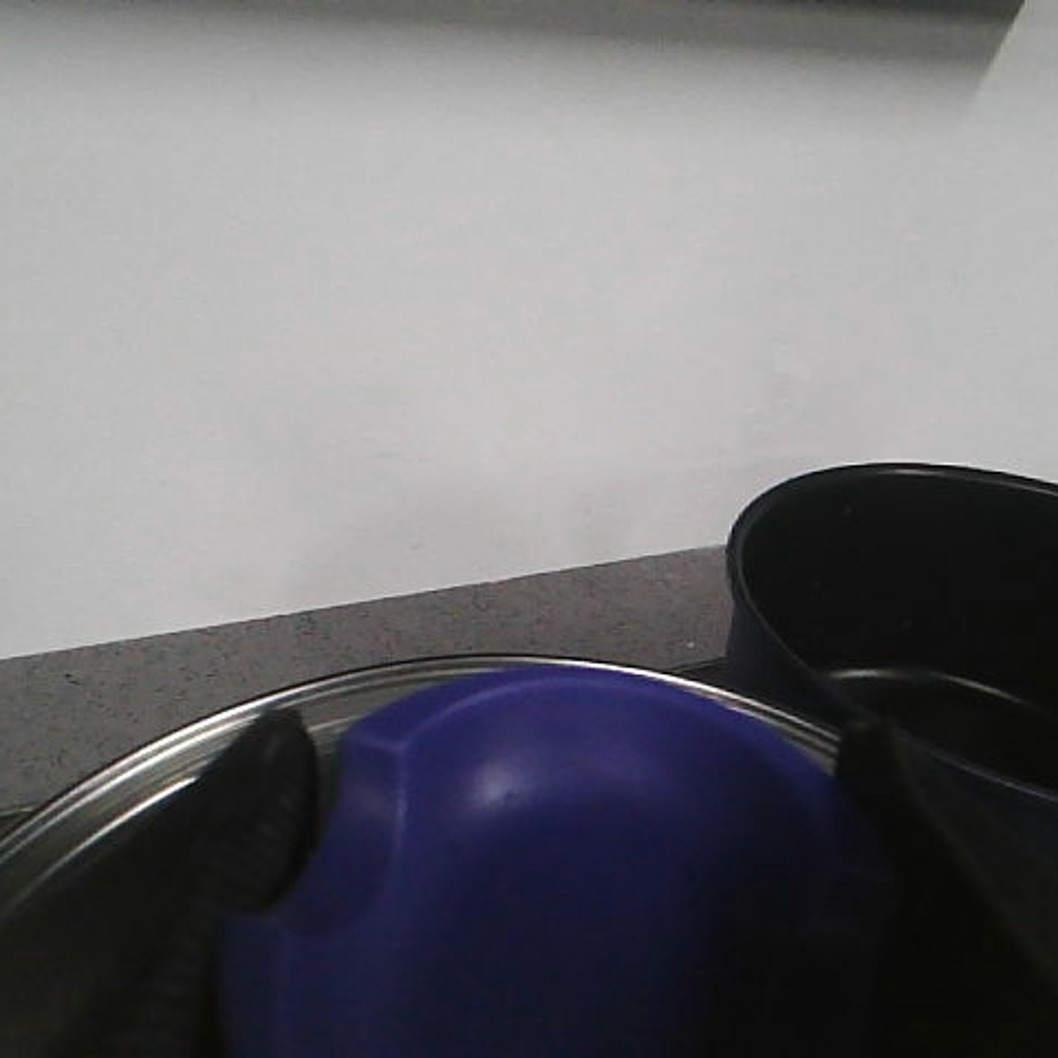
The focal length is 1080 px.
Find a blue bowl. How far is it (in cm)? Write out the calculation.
Pixel: (574, 865)
Opposite edges: (309, 862), (880, 862)
Size in pixels = 880 - 309 = 571 px
True size ≈ 4.8 cm
Depth = focal length × true size / size in pixels = 1080 × 4.8 / 571 = 9.1 cm
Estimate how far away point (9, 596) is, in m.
0.447
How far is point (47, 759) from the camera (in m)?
0.411
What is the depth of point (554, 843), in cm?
10.1
